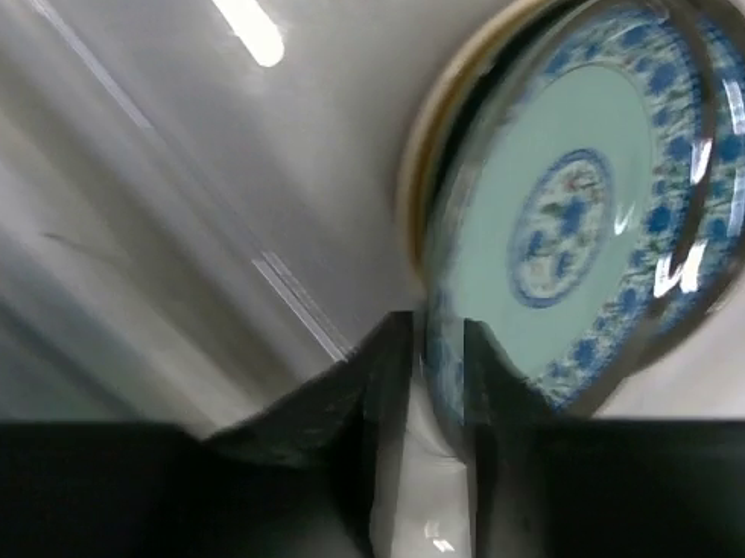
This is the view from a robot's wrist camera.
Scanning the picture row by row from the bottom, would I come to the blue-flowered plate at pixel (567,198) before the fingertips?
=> no
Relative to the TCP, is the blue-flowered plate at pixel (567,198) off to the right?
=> yes
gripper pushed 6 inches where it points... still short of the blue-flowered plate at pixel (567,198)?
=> no
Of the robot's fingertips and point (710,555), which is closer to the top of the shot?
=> the robot's fingertips
